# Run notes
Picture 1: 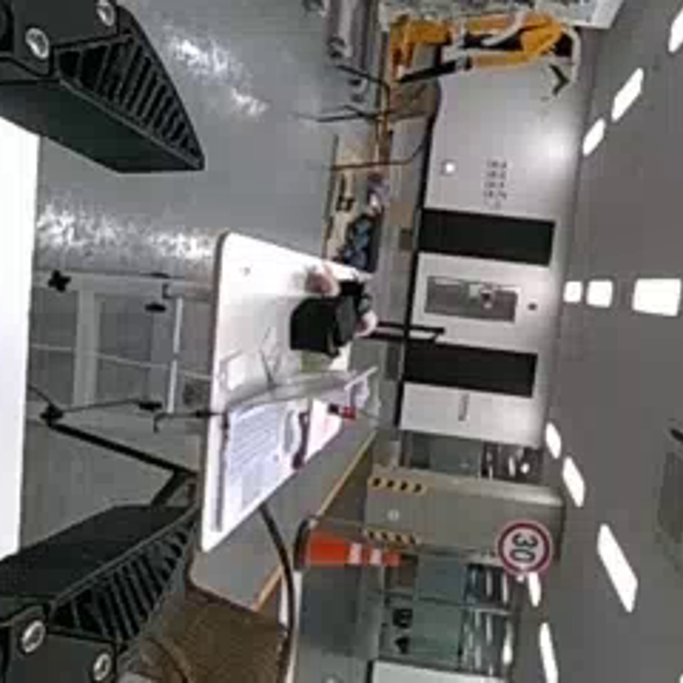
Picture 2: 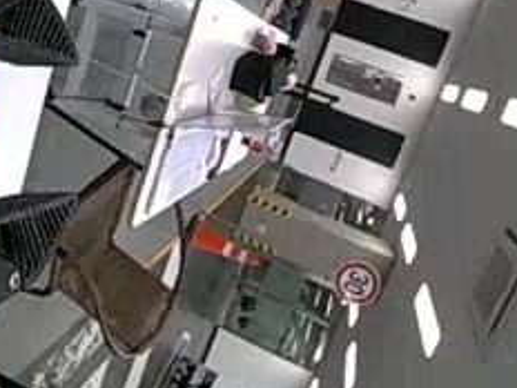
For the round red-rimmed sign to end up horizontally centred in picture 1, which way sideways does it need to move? Left
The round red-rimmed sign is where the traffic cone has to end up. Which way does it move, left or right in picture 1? Right
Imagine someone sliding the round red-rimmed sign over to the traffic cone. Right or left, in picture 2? Left
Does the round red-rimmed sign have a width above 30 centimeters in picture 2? Yes
